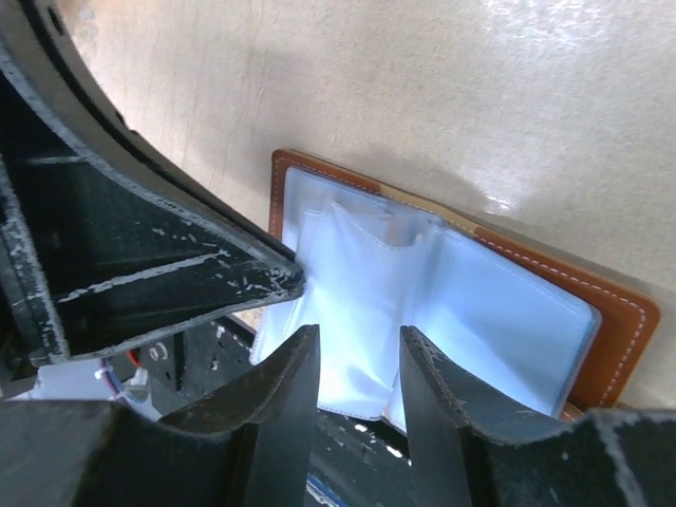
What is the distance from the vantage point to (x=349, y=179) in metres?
0.185

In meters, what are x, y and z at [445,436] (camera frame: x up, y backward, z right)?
(-0.026, -0.063, 0.015)

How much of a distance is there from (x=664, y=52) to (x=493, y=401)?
0.098m

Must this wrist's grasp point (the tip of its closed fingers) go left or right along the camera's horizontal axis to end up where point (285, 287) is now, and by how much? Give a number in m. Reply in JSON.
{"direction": "left", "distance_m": 0.025}

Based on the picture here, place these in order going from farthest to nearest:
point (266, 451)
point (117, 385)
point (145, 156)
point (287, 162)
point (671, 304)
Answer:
point (117, 385) → point (287, 162) → point (145, 156) → point (671, 304) → point (266, 451)

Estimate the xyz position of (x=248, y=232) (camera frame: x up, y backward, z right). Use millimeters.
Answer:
(7, -164, -31)

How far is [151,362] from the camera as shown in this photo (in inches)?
13.78

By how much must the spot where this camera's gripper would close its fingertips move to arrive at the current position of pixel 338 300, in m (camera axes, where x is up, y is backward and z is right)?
(0.011, -0.025, -0.006)

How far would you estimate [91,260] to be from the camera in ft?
0.472

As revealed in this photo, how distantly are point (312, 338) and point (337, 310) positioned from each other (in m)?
0.048

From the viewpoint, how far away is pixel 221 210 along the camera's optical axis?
159mm

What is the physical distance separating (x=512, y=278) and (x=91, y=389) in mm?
461

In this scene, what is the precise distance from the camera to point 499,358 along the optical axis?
5.96 inches

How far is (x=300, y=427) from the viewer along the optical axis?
0.322 feet

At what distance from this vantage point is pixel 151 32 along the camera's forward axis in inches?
9.76

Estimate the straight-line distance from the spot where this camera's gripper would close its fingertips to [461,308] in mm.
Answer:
40

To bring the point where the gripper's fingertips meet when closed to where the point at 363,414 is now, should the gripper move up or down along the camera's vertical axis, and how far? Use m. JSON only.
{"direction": "down", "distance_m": 0.039}

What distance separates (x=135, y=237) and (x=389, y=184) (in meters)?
0.090

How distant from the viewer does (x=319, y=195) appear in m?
0.185

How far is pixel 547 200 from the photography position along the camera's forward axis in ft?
0.454

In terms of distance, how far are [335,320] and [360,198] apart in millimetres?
48

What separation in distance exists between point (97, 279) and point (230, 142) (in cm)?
11.1

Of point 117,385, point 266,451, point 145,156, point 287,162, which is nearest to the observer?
point 266,451

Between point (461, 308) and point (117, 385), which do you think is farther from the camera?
point (117, 385)

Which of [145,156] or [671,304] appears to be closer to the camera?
[671,304]

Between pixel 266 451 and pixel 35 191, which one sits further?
pixel 35 191

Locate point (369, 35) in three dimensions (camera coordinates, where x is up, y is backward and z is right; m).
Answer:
(0.078, -0.163, 0.011)
